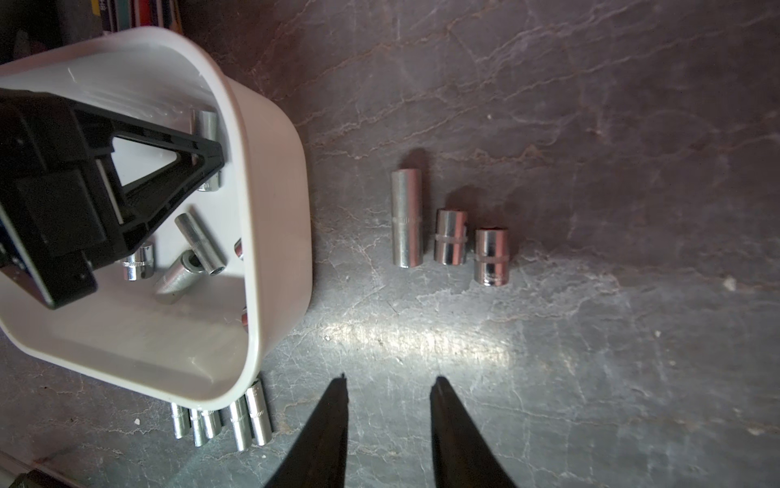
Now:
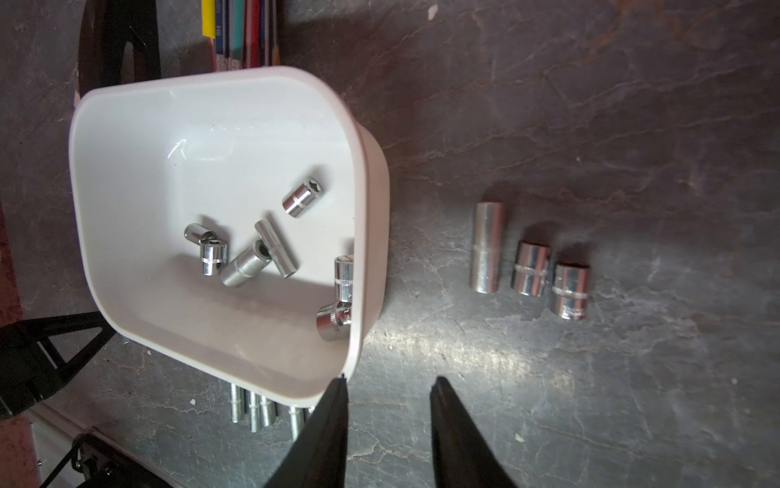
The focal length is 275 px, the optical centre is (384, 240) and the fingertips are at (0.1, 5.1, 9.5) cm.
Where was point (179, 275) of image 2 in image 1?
[106, 285]
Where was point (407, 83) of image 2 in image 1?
[315, 52]
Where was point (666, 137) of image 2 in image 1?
[571, 84]
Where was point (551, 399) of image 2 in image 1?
[488, 374]
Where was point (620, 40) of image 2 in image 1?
out of view
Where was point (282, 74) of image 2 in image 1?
[149, 36]
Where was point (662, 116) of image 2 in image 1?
[564, 63]
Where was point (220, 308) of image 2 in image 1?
[149, 315]
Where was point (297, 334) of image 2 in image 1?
[228, 334]
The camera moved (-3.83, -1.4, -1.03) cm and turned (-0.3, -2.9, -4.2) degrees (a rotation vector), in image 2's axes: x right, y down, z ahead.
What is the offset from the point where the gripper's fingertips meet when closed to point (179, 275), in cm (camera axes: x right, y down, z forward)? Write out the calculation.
In image 1: (106, 285)
Lens distortion: small
Corrected for the turn = (106, 285) rotated by (0.3, 2.9, 4.2) degrees = (131, 262)
Disparity in x = 131 − 179 = -48 px
Pixels from centre = 131 − 384 = -253 px
Depth = (focal length × move right − pixels from centre × move ahead) / disparity = (275 × (-3.83) − (-253) × (-1.03)) / (-48) = (-1053.25 − 260.59) / (-48) = -1313.84 / (-48) = 27.4 cm
Right of the camera ≈ -20.6 cm
Down from the camera ≈ 3.3 cm
Offset = (right, down, depth) − fingertips = (-20.6, 3.3, 27.4) − (0.1, 5.1, 9.5) = (-20.7, -1.8, 17.9) cm
Would closing now pinch that exact spot? no
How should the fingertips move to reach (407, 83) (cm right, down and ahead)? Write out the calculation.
In image 1: (315, 52)
Lens distortion: small
Corrected for the turn = (315, 52) rotated by (0.3, 2.9, 4.2) degrees = (343, 48)
Disparity in x = 343 − 407 = -64 px
Pixels from centre = 343 − 384 = -41 px
Depth = (focal length × move right − pixels from centre × move ahead) / disparity = (275 × (-3.83) − (-41) × (-1.03)) / (-64) = (-1053.25 − 42.23) / (-64) = -1095.48 / (-64) = 17.1 cm
Right of the camera ≈ 1.4 cm
Down from the camera ≈ -9.2 cm
Offset = (right, down, depth) − fingertips = (1.4, -9.2, 17.1) − (0.1, 5.1, 9.5) = (1.3, -14.3, 7.6) cm
Would closing now pinch that exact spot? no
